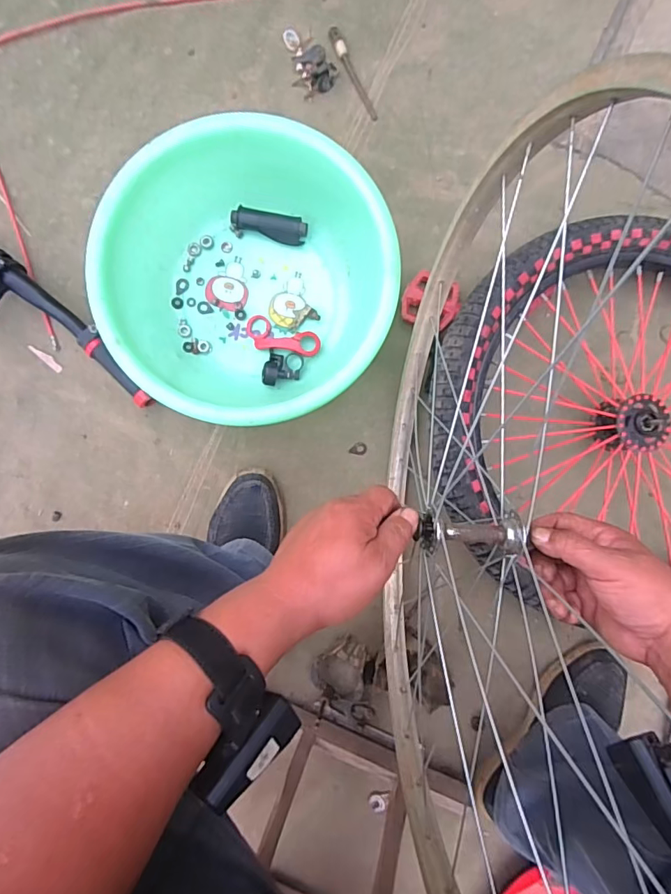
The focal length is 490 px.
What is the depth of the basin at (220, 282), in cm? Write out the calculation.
Opposite edges: (84, 268), (400, 268)
True span parallel to the image plane ~ 40.4 cm
Apparent span = 400 - 84 = 316 px
Distance = focal length * true span / apparent span = 490 * 40.4 / 316 = 62.6 cm
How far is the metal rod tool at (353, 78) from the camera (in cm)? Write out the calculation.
Opposite edges: (331, 27), (371, 120)
True span parallel to the image plane ~ 14.4 cm
Apparent span = sqrt((371 - 331)**2 + (120 - 27)**2) = 101 px
Distance = focal length * true span / apparent span = 490 * 14.4 / 101 = 69.9 cm
